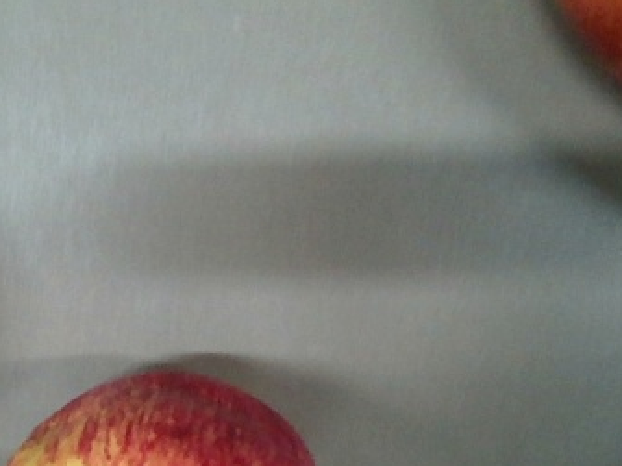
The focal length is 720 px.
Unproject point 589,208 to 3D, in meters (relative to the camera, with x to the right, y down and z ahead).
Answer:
(0.065, -0.005, 0.180)

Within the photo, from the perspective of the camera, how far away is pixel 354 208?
17.5 centimetres

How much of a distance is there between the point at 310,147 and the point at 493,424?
8.2cm

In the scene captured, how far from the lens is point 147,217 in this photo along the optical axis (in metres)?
0.17

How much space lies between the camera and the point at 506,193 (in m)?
0.18

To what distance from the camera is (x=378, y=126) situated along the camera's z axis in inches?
6.85

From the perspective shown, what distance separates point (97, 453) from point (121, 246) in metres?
0.07

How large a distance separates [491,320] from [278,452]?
0.07m

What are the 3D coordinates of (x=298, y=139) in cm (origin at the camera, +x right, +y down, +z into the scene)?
(-0.3, -2.2, 17.3)

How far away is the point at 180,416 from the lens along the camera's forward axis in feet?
0.40

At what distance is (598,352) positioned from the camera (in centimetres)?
18.3

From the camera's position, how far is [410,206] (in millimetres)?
176

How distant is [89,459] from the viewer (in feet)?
0.37

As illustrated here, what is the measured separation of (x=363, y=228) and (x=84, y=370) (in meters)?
0.08

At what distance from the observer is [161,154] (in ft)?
0.56

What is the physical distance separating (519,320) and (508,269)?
1.3 centimetres

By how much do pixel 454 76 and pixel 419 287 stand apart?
0.05m

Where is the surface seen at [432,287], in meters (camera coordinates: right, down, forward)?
(0.029, 0.013, 0.178)
